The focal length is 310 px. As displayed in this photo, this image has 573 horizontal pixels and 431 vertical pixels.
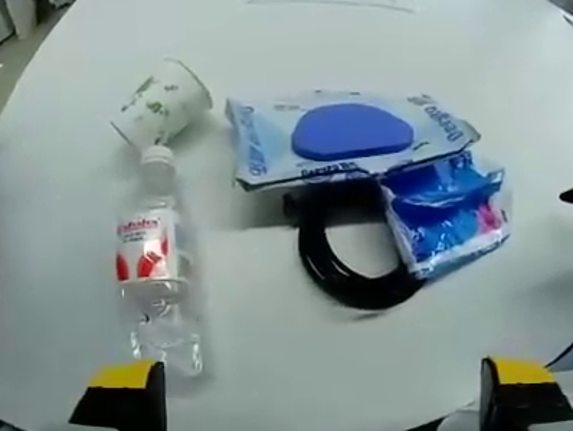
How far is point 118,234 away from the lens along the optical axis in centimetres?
18.8

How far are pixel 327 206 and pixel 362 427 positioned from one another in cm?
18.1

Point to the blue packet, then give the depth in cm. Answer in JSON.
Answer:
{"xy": [451, 212], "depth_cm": 23.1}

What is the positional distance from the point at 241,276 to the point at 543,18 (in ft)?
3.85

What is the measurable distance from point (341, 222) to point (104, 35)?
1.641 feet

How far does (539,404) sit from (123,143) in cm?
36.2

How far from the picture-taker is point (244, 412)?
0.618 feet

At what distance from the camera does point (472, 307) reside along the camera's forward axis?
0.22 m

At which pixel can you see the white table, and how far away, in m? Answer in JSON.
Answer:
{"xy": [328, 18], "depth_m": 0.384}

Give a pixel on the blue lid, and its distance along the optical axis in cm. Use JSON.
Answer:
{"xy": [347, 134], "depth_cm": 24.7}

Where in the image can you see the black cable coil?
(343, 265)

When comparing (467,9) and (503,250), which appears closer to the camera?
(503,250)

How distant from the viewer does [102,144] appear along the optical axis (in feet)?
0.93

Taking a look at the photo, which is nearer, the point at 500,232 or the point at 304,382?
the point at 304,382

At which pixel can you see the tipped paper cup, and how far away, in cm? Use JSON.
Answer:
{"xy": [160, 104], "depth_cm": 23.4}

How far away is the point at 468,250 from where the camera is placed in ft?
0.76

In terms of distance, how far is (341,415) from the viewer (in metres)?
0.19

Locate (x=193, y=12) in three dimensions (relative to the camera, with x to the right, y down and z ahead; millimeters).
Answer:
(-159, -324, 392)

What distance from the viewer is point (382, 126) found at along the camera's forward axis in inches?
10.09

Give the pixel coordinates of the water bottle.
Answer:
(156, 274)

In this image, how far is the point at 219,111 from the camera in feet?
0.98

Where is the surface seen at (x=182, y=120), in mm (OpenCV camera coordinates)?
(-95, -85, 253)

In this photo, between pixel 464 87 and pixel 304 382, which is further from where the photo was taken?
pixel 464 87
